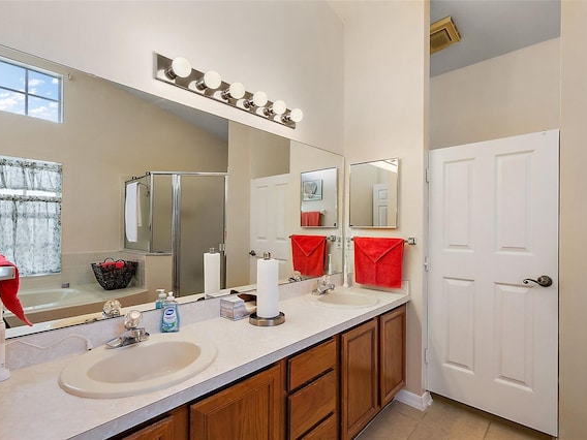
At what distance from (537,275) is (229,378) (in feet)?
6.09

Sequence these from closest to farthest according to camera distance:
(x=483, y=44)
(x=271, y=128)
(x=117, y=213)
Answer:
(x=117, y=213), (x=271, y=128), (x=483, y=44)

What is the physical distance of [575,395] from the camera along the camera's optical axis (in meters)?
1.69

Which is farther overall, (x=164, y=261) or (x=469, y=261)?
(x=469, y=261)

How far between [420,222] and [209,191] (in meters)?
1.45

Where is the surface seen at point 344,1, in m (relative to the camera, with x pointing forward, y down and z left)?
(2.45, -1.72, -0.40)

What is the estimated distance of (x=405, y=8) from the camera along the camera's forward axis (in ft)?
7.43

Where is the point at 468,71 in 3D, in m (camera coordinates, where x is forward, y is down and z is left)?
(2.91, -1.40, -1.66)

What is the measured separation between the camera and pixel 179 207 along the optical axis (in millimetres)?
1594

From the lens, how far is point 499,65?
2733 mm

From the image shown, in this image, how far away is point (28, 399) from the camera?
0.87m

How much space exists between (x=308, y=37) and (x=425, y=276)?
195cm

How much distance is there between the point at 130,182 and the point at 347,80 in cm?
197

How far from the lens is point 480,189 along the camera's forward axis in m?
2.06

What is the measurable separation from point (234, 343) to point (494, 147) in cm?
197

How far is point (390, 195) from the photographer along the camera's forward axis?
2.32 metres

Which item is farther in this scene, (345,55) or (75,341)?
(345,55)

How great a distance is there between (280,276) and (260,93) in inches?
45.7

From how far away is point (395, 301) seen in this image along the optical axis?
2.06 metres

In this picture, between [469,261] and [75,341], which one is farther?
[469,261]

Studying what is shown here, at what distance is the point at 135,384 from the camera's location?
908mm

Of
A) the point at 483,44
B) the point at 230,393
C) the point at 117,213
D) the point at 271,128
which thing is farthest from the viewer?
the point at 483,44

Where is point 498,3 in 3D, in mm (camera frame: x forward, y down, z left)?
(2174, -1529, -1450)
